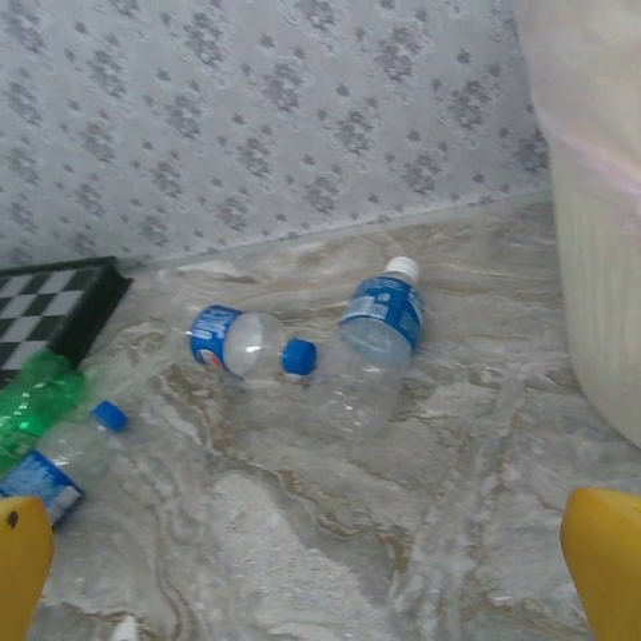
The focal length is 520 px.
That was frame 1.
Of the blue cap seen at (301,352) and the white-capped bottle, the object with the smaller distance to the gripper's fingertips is the white-capped bottle.
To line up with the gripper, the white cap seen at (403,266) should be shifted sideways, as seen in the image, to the left.
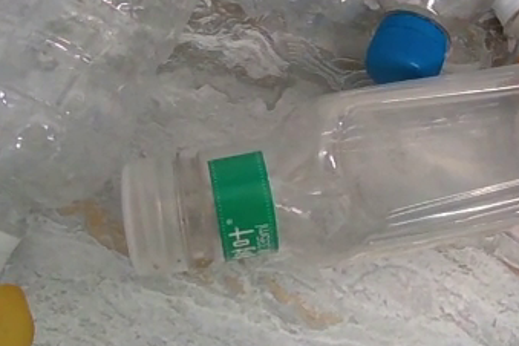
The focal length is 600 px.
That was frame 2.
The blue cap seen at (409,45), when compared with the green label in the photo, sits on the right.
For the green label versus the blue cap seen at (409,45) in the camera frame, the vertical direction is down.
